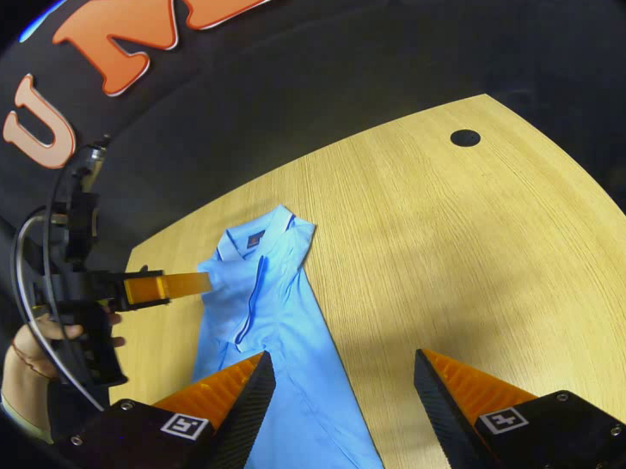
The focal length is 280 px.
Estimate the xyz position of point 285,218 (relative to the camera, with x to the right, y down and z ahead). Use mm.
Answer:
(-50, -32, 493)

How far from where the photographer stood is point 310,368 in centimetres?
30.2

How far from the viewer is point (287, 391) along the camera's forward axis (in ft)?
0.968

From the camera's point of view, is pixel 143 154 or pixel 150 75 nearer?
pixel 150 75

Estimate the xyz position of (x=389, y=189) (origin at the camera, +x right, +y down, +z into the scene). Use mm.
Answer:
(124, -84, 433)

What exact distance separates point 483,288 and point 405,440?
213 millimetres

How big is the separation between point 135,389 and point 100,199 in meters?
0.549

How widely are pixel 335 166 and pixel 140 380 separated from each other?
683mm

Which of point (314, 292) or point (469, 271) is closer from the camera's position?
point (469, 271)

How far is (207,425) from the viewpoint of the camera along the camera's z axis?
6.7cm

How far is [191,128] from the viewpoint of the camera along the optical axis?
479mm

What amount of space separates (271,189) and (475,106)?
500 mm

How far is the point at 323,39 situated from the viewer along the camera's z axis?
0.350m

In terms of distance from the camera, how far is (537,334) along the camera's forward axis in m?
0.199

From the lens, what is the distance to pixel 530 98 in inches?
17.17

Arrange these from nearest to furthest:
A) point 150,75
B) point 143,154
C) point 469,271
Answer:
point 469,271 < point 150,75 < point 143,154

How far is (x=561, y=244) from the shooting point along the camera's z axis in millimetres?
237

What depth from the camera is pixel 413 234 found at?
1.177 feet

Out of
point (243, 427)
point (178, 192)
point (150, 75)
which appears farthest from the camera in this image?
point (178, 192)

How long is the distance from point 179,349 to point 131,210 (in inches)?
18.20

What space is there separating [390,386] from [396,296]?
0.122 metres

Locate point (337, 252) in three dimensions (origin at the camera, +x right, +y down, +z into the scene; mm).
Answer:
(36, 29, 402)

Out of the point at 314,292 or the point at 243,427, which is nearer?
the point at 243,427
